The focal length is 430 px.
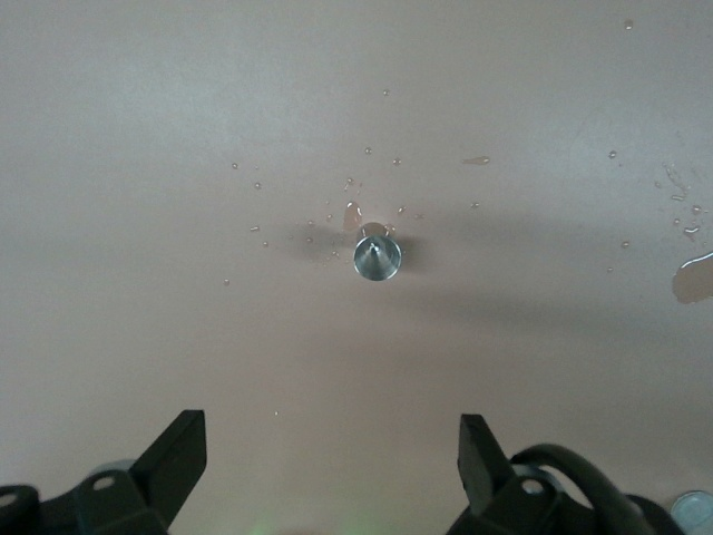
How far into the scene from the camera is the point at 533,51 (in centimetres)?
49.5

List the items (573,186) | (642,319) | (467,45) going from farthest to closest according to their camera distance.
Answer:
(642,319), (573,186), (467,45)

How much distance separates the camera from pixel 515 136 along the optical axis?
1.698ft

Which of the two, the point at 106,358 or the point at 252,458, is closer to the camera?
the point at 106,358

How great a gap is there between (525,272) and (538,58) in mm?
256

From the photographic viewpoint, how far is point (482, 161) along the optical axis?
0.53 metres

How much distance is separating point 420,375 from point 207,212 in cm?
35.4

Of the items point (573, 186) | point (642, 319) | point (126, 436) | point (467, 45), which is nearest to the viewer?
point (467, 45)

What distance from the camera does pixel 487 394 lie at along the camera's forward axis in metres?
0.60

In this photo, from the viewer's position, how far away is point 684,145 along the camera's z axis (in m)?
0.52

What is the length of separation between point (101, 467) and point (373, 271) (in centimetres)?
52.6

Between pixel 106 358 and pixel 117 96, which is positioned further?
pixel 106 358

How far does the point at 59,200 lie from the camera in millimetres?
535

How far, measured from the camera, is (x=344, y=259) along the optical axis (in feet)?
1.82

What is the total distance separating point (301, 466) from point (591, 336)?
449 mm

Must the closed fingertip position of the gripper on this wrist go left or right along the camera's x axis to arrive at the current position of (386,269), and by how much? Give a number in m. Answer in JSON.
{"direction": "right", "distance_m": 0.037}

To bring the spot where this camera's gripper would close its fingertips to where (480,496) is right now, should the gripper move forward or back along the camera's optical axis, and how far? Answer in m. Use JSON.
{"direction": "back", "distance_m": 0.035}

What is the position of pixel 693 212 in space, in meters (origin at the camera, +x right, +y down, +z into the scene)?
(0.421, -0.076, 0.541)

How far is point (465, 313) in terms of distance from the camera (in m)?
0.57

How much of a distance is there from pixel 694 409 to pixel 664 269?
0.22 m

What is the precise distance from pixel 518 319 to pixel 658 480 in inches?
13.66

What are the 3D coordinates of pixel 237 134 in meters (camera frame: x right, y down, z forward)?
(-0.147, -0.166, 0.517)

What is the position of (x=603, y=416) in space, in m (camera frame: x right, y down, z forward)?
(0.348, 0.206, 0.612)

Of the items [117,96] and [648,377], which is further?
[648,377]

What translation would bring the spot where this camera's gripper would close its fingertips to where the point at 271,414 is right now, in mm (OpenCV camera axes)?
(-115, 138, 445)

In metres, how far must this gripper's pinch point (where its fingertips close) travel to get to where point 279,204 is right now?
0.41

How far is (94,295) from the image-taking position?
566mm
